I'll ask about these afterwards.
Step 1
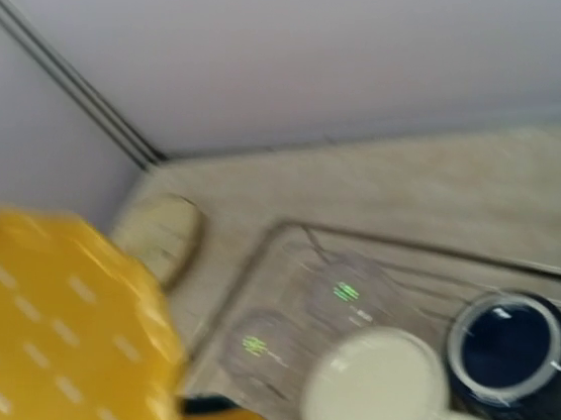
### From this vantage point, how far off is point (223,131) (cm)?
About 84.0 cm.

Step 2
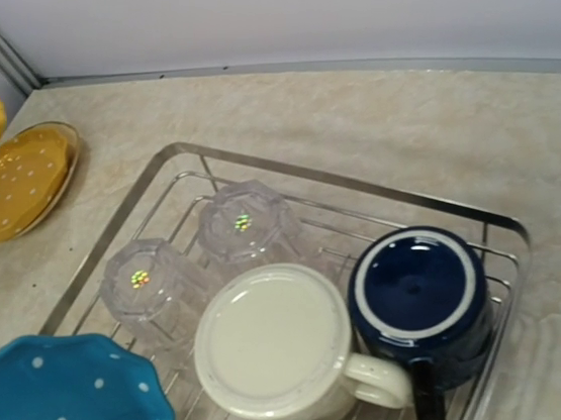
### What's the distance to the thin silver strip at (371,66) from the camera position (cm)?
About 58.4 cm.

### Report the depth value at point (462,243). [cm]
About 29.3 cm.

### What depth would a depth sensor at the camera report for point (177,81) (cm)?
About 68.0 cm.

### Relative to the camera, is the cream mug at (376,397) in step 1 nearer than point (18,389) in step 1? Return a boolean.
False

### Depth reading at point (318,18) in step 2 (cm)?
About 57.6 cm.

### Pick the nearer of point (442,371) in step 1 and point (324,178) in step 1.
Point (442,371) in step 1.

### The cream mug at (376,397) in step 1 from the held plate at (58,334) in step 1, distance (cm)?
About 20.2 cm.

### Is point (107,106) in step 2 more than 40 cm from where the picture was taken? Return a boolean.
True

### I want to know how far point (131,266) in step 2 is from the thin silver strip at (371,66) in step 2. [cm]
About 36.8 cm.

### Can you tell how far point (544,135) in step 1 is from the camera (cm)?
About 52.2 cm.

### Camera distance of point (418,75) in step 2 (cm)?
About 54.0 cm.

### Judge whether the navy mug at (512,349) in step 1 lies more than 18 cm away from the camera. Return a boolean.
True

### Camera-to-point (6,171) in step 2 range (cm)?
About 65.7 cm.

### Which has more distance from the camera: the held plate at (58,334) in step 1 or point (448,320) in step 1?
Point (448,320) in step 1.

